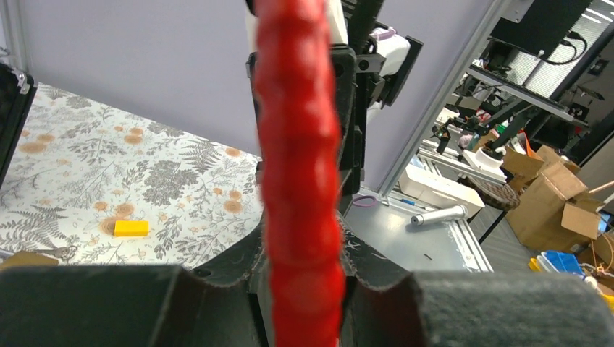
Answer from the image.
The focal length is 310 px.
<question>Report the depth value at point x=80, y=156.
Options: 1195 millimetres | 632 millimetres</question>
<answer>632 millimetres</answer>
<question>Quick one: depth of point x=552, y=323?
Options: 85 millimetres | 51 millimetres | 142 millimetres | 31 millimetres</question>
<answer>31 millimetres</answer>
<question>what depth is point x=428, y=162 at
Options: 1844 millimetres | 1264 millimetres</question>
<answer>1264 millimetres</answer>
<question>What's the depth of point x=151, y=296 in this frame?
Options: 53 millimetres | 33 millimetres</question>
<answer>33 millimetres</answer>
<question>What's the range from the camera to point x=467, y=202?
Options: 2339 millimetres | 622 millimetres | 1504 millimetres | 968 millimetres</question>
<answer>968 millimetres</answer>
